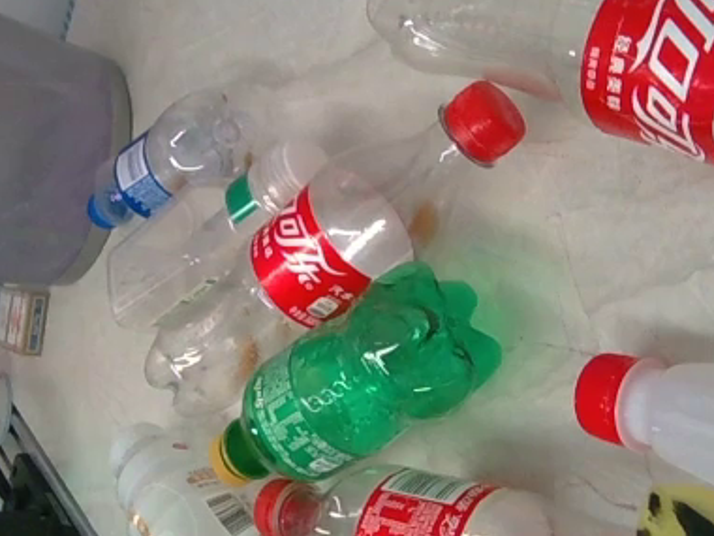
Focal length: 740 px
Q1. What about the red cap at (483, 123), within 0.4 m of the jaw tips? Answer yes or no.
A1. yes

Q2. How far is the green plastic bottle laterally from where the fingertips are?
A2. 0.051 m to the right

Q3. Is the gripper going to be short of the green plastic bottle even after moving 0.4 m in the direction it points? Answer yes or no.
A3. no

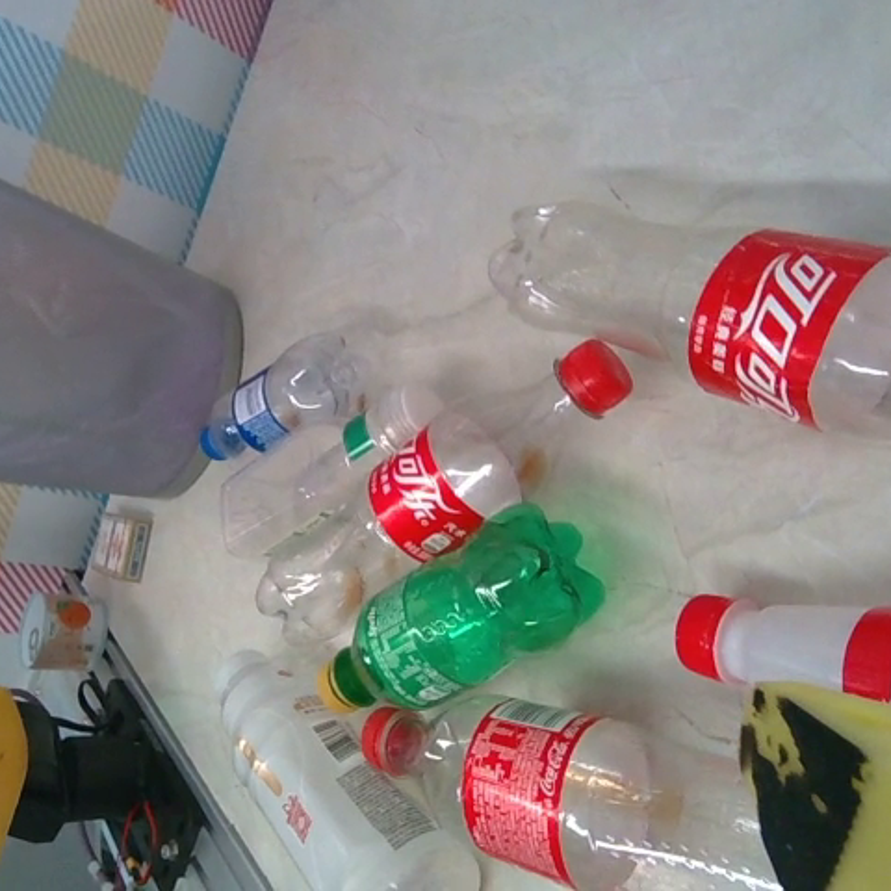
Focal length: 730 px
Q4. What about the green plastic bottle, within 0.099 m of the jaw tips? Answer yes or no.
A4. no

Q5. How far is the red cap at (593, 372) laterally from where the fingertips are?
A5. 0.091 m to the right

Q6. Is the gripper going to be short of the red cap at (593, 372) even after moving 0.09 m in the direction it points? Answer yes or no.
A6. yes

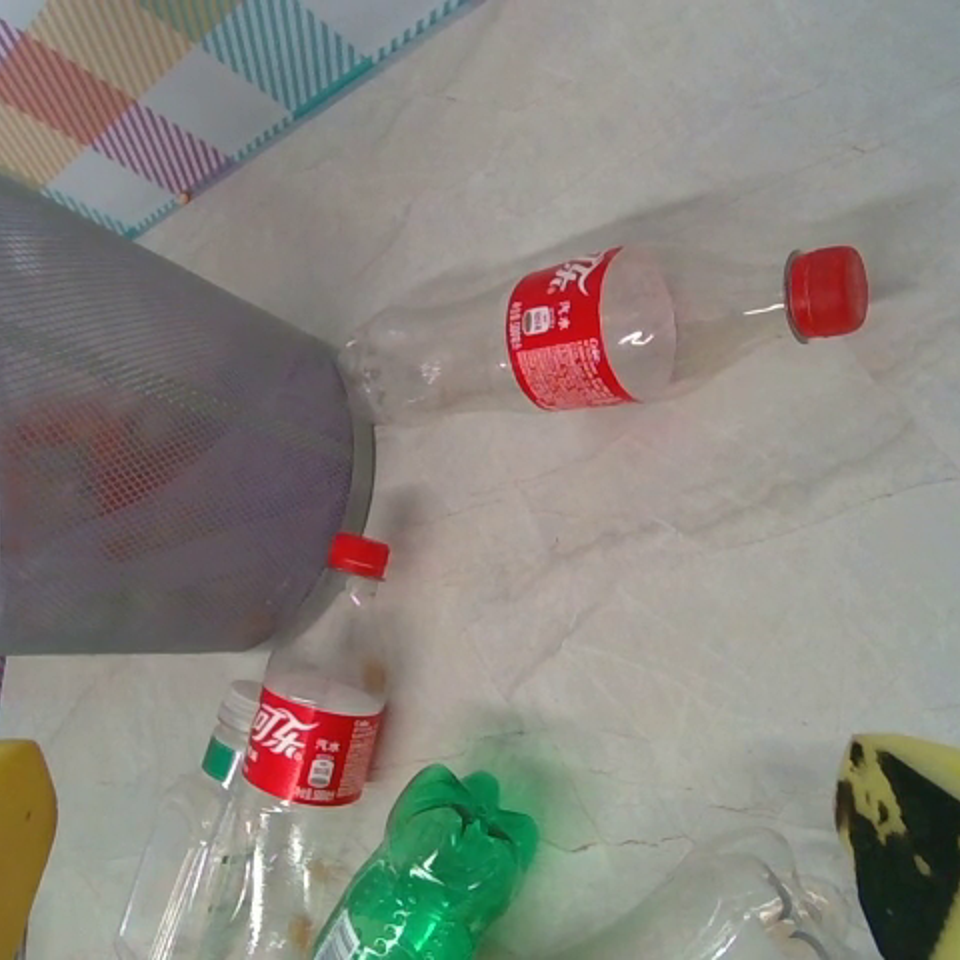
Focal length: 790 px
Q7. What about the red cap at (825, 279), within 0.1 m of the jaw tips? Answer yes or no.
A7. no

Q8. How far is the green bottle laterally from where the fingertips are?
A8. 0.006 m to the right

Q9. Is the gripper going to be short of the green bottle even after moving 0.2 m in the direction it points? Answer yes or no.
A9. no

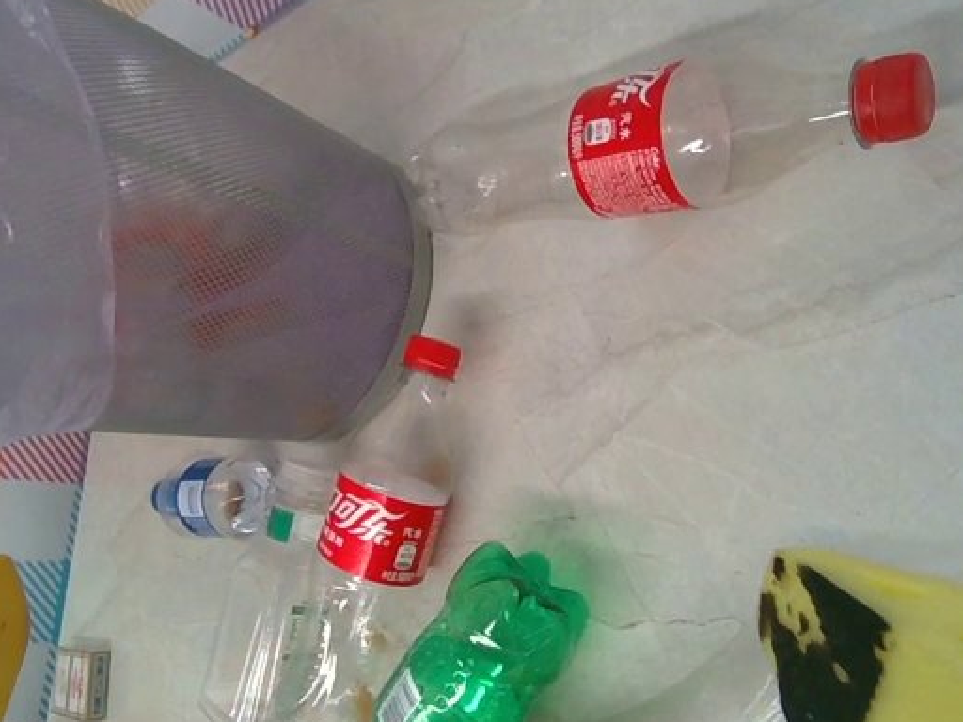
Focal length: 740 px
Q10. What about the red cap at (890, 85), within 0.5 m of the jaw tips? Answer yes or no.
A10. yes

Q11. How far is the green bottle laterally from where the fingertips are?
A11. 0.033 m to the right

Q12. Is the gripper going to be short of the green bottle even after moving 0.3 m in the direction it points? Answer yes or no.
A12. no

